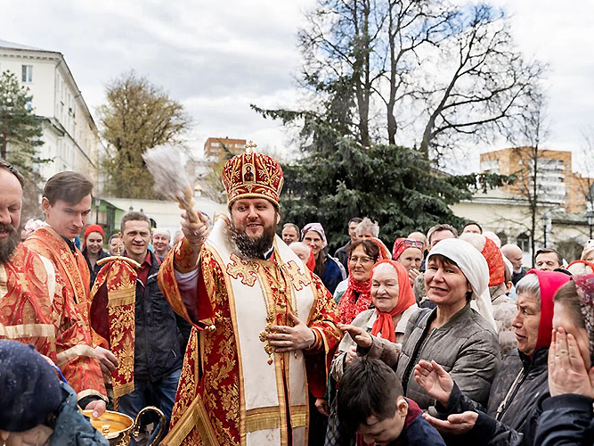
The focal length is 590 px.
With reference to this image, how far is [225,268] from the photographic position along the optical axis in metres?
3.45

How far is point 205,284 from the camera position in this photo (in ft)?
11.0

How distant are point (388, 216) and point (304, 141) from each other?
3488mm

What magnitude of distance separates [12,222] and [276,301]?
1.54 m

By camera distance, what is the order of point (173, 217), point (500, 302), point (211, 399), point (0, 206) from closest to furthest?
point (0, 206) < point (211, 399) < point (500, 302) < point (173, 217)

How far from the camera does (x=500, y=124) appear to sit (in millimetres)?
22202

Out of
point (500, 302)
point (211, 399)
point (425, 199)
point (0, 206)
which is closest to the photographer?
point (0, 206)

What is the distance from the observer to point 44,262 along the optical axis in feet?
9.41

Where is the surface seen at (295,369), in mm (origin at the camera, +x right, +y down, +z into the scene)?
(-11, 878, 3537)

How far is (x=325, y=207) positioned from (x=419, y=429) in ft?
45.6

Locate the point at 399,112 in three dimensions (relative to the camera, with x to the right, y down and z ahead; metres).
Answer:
(3.50, -3.76, 20.26)

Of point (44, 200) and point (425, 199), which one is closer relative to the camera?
point (44, 200)

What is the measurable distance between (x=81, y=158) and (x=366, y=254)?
187 feet

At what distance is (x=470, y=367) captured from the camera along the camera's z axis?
9.91ft

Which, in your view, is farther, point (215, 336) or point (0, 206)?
point (215, 336)

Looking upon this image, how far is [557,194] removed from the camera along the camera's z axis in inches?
1452

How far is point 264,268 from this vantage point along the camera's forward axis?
364 cm

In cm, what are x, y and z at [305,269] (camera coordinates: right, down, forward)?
(5, 31, 387)

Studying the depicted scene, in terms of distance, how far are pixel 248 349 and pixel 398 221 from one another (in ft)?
44.4

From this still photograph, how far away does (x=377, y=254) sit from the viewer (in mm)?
5231

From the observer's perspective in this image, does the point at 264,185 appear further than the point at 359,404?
Yes

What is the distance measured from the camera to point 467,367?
302 centimetres

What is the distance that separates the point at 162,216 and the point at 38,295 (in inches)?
713
